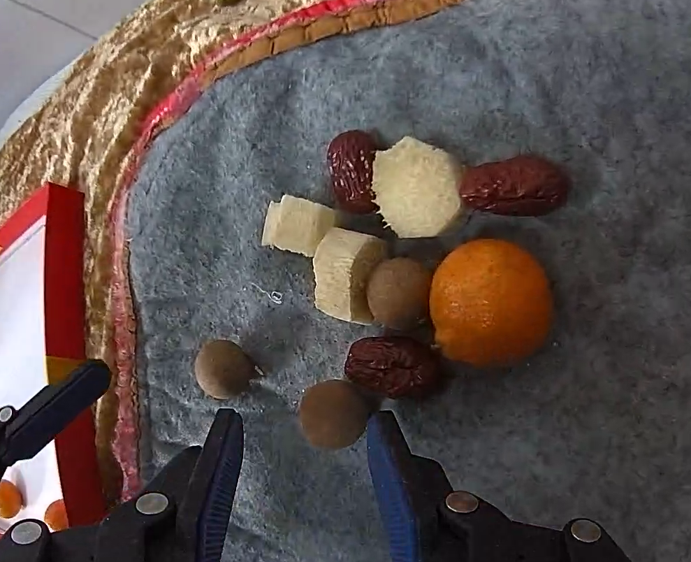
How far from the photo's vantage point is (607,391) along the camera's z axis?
10.4 centimetres

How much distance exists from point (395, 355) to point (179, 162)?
0.414 ft

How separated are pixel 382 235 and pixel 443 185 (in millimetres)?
29

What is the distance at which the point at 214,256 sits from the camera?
0.584ft

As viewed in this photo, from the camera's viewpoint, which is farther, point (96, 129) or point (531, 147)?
point (96, 129)

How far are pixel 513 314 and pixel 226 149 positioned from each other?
0.130 metres

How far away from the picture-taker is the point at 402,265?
0.412ft

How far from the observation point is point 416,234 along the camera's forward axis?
0.128 m

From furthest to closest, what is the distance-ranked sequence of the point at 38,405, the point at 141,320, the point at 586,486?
1. the point at 141,320
2. the point at 38,405
3. the point at 586,486

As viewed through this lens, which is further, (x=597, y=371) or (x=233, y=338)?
(x=233, y=338)

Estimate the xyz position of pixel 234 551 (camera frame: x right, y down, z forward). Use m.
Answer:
(-0.044, 0.111, 0.148)

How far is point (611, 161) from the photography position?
4.15 inches

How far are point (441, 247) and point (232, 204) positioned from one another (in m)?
0.089

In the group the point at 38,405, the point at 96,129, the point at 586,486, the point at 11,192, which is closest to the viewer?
the point at 586,486

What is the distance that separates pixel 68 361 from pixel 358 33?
226mm

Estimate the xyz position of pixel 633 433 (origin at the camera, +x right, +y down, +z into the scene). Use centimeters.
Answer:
(8.3, 4.0, 9.6)

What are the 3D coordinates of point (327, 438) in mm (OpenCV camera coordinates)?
(-5, 51, 132)

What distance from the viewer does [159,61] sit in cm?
19.9

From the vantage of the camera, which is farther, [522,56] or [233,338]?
[233,338]

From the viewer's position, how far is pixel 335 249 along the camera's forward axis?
0.130 meters

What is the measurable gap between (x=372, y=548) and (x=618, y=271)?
0.117 metres

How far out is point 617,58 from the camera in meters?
0.099

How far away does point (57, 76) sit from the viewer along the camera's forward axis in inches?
11.82
